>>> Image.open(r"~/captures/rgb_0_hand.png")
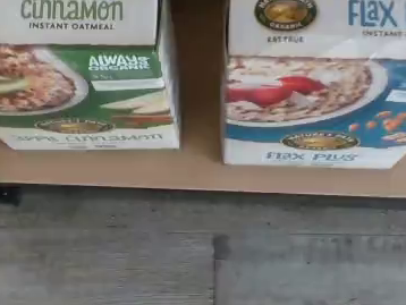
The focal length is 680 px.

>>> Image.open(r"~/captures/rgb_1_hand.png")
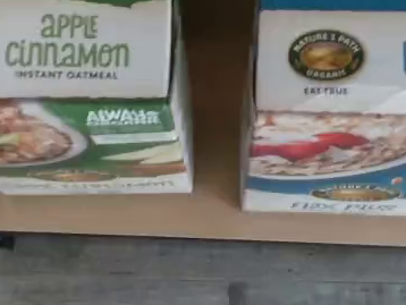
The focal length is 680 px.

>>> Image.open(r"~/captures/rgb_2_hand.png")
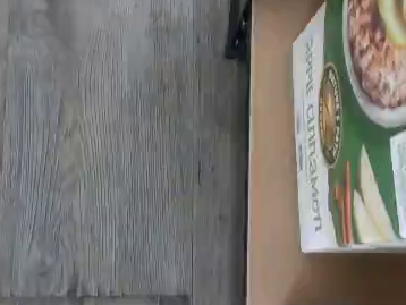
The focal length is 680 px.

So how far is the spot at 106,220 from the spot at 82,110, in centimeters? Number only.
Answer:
8.0
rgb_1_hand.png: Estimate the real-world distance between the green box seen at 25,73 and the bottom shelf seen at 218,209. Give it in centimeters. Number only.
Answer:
21.8
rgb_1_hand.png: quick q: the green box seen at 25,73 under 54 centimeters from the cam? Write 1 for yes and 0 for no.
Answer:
1
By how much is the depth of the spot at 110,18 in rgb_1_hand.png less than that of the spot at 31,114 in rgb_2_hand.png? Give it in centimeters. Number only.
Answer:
20.9
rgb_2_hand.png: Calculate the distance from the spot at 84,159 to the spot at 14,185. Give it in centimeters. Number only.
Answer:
5.1
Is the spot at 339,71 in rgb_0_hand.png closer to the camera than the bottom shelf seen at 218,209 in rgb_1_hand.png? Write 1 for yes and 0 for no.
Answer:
1
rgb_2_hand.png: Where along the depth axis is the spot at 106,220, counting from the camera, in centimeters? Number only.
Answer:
47.2
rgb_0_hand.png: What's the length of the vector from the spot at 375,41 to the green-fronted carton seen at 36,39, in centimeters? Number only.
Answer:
15.9
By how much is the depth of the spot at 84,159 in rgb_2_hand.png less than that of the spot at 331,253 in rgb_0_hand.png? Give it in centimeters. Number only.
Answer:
10.1
